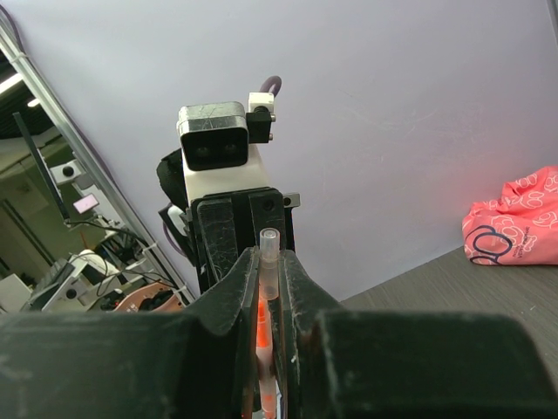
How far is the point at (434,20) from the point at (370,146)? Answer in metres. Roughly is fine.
Somewhere around 0.28 m.
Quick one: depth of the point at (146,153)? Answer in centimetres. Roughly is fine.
78 cm from the camera.
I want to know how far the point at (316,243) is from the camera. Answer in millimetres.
The depth is 853 mm.
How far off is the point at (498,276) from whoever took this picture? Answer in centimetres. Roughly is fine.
It's roughly 65 cm from the lens.
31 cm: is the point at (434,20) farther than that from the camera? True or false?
True
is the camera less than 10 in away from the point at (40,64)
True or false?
False
